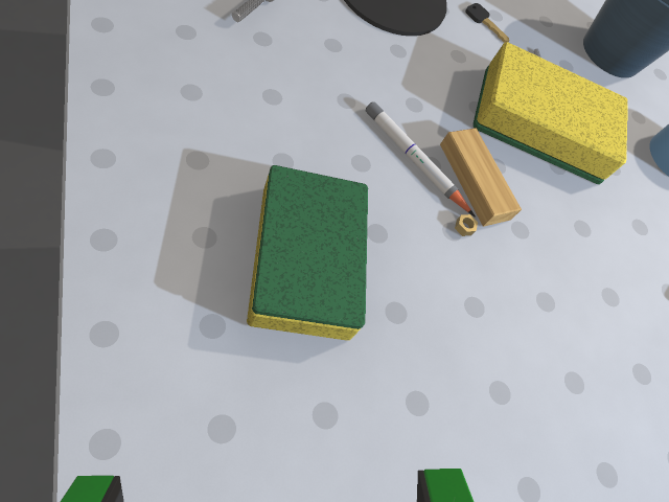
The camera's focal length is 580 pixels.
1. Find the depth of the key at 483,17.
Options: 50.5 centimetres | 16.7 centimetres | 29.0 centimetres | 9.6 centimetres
50.5 centimetres
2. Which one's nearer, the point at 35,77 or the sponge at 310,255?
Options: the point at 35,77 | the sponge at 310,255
the sponge at 310,255
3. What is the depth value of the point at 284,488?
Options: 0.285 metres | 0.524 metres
0.285 metres
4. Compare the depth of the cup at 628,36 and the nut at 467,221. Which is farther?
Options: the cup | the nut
the cup
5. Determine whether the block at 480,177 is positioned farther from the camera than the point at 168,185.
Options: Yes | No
Yes
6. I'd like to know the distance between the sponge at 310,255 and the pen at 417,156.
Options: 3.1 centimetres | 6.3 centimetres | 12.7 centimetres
12.7 centimetres
